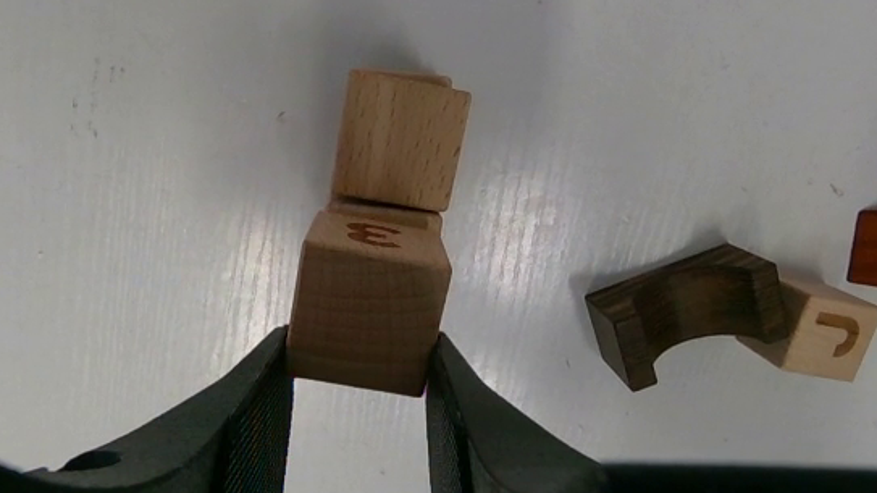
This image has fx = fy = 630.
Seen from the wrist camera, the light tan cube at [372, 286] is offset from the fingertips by 3 millimetres to the right.
